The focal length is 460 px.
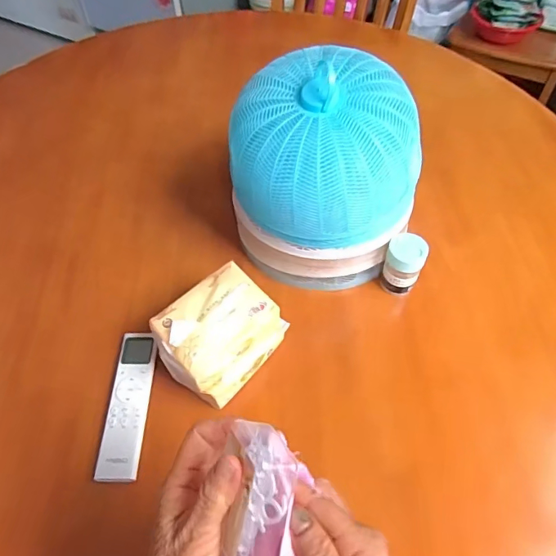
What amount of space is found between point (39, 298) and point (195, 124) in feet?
1.362

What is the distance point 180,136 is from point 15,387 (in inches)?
19.23

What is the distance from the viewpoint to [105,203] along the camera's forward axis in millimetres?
724

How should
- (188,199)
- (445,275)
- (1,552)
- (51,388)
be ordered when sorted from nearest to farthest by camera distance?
(1,552) → (51,388) → (445,275) → (188,199)

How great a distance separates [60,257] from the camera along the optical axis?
67.0 cm

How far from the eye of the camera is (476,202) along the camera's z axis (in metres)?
0.731

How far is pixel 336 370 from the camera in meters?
0.567

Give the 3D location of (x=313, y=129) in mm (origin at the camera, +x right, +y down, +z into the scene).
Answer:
(38, -158, 494)

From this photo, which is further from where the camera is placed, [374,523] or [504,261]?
[504,261]

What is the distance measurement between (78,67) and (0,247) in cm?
48.2

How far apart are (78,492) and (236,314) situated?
258mm

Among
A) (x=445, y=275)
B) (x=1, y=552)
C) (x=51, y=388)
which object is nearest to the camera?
(x=1, y=552)

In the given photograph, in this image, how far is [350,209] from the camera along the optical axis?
0.511 meters

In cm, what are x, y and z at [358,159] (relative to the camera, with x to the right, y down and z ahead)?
(8.6, -12.6, 49.7)

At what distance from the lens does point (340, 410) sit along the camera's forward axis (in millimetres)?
542

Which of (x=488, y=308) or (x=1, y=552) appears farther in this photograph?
(x=488, y=308)

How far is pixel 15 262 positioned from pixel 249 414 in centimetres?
40.9

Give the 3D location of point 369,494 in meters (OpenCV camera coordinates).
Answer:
(0.100, 0.235, 0.505)

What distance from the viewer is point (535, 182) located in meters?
0.737

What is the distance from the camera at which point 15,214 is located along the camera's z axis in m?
0.714

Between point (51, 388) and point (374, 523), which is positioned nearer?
point (374, 523)

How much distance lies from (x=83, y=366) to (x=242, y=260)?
254mm

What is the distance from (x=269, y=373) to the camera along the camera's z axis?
569 millimetres
